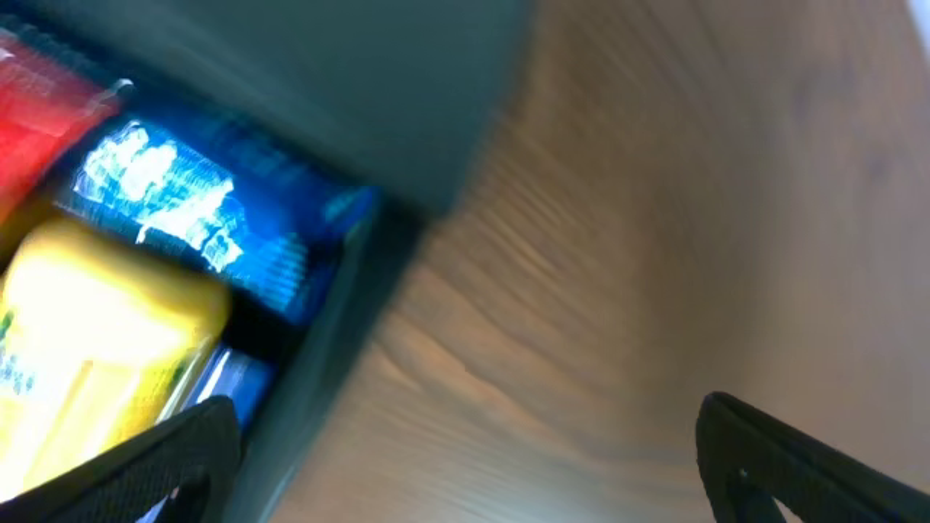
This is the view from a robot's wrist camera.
Along the approach axis only, how far from the fingertips to the lid @ column 366, row 77? Approximately 125 mm.
Where does the lid @ column 366, row 77 sit, left or right, with respect to the gripper? My answer: left.
Need the left-right offset of the red packet @ column 53, row 102 wrt the fingertips. It comes to 90 mm left.
